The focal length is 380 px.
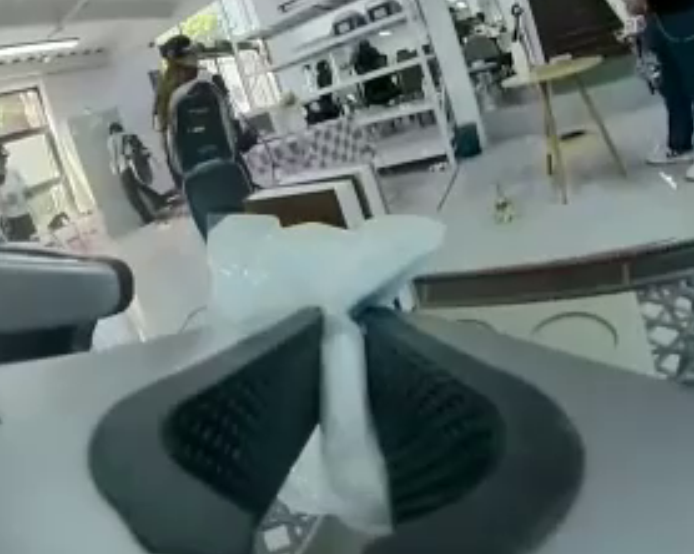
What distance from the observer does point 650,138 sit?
80.49 inches

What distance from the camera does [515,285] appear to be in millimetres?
511

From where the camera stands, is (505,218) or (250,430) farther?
(505,218)

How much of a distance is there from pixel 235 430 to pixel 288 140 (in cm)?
231.8

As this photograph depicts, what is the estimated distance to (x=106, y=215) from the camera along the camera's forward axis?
189.85 inches

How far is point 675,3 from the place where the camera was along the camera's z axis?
1.05m

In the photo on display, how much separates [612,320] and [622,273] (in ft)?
0.53

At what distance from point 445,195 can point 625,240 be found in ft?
4.54

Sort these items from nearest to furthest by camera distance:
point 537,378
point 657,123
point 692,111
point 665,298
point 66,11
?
1. point 537,378
2. point 665,298
3. point 692,111
4. point 657,123
5. point 66,11

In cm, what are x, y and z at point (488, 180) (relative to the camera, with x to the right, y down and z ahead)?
(102.9, -64.6, 257.9)

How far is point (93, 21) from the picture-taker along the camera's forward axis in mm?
3062

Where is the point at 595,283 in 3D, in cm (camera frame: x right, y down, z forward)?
(31.5, 2.8, 45.1)

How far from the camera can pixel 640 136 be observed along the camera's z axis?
2.14 meters

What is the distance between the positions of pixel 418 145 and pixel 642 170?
1943mm

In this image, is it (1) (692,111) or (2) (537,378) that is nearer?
(2) (537,378)

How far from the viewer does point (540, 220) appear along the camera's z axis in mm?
1878

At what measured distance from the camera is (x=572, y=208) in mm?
1828

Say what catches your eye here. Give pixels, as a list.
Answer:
- thin white plastic bag (310, 258)
